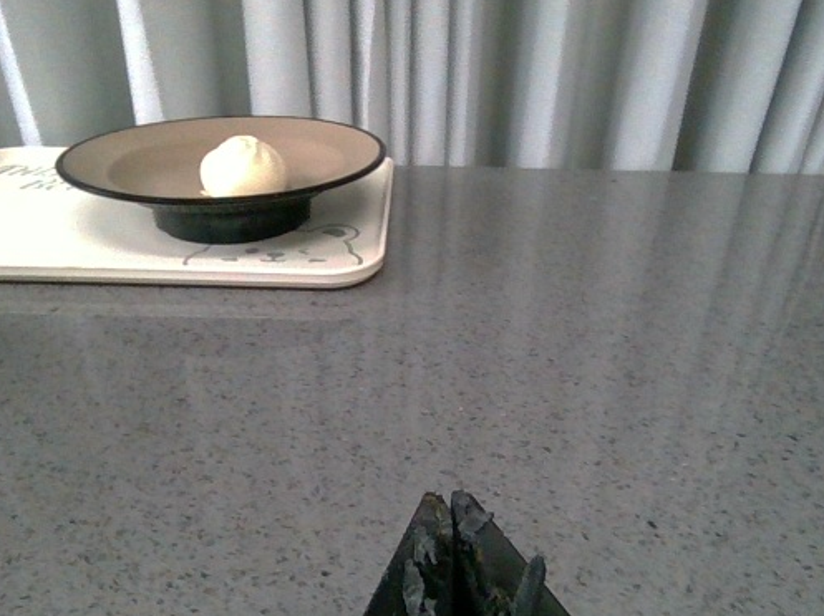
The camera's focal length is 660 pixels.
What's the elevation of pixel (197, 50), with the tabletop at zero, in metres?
roughly 0.100 m
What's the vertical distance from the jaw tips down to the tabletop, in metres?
roughly 0.099 m
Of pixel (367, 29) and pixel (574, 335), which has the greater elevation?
pixel (367, 29)
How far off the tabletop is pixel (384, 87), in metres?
roughly 0.070 m
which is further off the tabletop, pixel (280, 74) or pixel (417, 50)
pixel (417, 50)
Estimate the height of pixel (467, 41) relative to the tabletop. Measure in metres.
roughly 0.110 m
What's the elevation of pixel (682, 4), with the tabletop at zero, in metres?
roughly 0.141 m
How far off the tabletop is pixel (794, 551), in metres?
roughly 0.000 m
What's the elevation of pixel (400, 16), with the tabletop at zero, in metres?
roughly 0.129 m
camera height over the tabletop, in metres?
roughly 0.170 m
